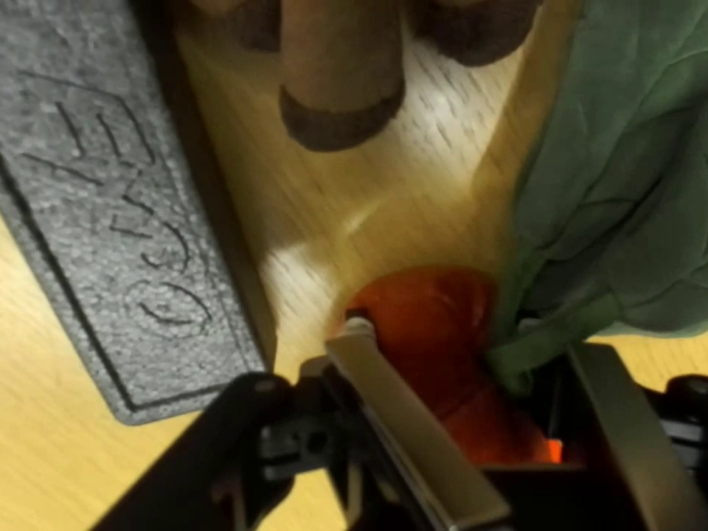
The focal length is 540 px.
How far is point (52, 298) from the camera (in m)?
0.14
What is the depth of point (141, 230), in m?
0.14
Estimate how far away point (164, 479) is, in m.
0.09
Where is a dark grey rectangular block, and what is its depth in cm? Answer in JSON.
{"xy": [41, 68], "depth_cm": 12.1}
